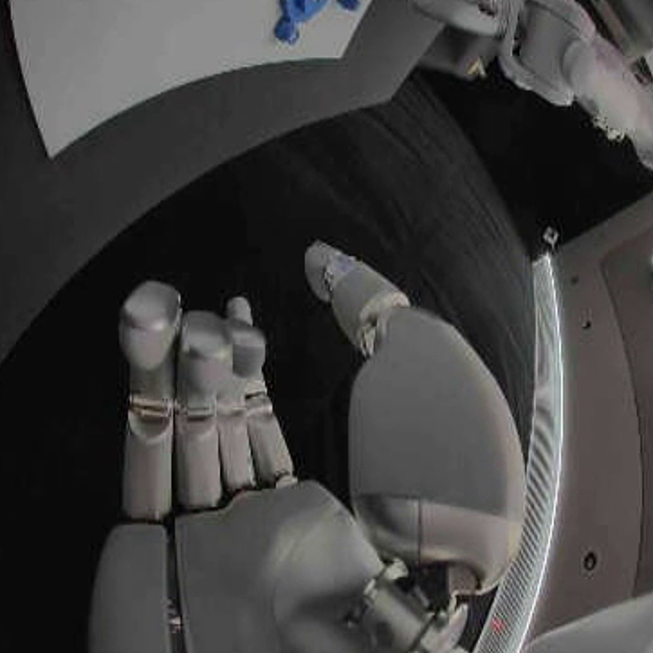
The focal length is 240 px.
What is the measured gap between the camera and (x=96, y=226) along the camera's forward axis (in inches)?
6.86

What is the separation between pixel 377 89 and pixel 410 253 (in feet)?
1.810

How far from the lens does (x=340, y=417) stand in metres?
0.583

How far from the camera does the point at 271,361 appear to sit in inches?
20.98

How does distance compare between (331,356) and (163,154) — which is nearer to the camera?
(163,154)

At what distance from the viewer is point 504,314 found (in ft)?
4.735

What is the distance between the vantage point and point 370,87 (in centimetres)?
51.4

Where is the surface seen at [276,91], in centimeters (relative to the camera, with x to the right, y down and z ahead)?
(-6.2, -26.8, 28.1)

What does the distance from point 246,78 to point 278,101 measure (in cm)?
10.0

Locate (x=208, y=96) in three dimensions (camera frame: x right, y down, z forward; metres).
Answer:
(-0.117, -0.196, 0.194)

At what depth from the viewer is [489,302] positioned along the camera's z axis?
133.9cm

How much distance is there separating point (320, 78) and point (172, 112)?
0.884 feet

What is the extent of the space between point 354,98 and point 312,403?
603mm

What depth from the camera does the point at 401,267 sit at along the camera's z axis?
3.006 feet

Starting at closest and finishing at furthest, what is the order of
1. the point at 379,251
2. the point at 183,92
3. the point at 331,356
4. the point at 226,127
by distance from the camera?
the point at 183,92 < the point at 226,127 < the point at 331,356 < the point at 379,251

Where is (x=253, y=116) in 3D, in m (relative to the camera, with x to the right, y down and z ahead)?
(-0.096, -0.240, 0.287)

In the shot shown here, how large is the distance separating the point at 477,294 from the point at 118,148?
5.005 ft

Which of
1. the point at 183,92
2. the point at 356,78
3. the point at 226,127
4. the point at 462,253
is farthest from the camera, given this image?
the point at 462,253

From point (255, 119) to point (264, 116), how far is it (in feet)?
0.059

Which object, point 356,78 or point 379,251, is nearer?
point 356,78

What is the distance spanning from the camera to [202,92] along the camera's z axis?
7.26 inches

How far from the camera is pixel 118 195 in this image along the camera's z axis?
0.180m
